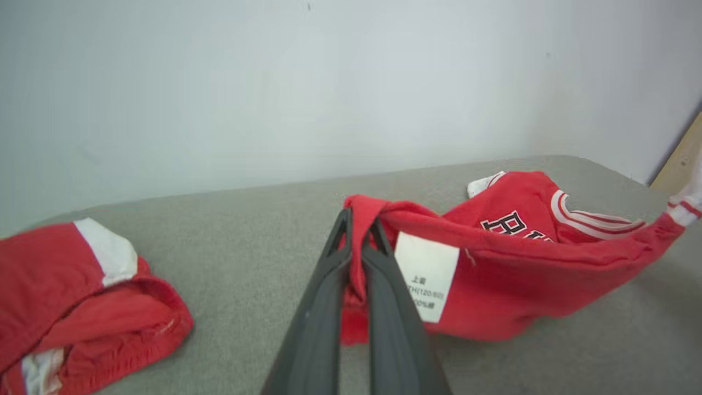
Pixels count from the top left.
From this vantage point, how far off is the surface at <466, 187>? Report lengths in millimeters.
I'd estimate 413 mm.
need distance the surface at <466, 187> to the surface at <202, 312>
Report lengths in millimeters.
Just about 375 mm.
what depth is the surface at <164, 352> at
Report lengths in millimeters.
The surface at <164, 352> sits about 168 mm away.
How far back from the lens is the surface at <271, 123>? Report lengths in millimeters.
Approximately 488 mm.
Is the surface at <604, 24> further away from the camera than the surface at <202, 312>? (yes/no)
yes
